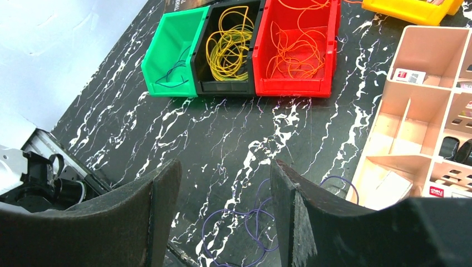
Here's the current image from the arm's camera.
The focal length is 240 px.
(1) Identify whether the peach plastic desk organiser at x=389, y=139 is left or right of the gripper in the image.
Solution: right
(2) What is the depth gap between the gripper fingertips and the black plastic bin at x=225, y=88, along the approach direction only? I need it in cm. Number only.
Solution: 26.3
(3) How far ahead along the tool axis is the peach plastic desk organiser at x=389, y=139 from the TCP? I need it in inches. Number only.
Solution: 4.7
